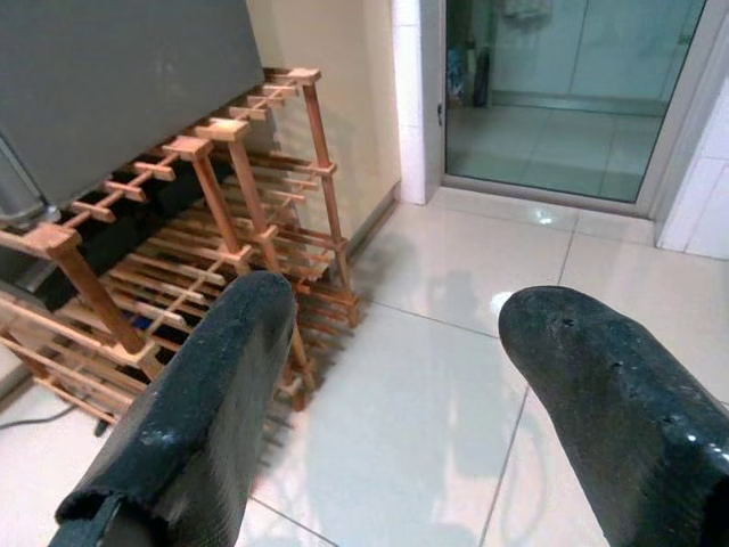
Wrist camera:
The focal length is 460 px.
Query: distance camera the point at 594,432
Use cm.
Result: The point at 594,432 sits about 7.4 cm away.
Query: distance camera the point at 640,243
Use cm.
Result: The point at 640,243 sits about 116.7 cm away.
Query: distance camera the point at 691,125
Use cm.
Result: The point at 691,125 sits about 99.2 cm away.
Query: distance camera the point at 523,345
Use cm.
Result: The point at 523,345 sits about 9.5 cm away.
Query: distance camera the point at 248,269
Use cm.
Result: The point at 248,269 sits about 70.5 cm away.
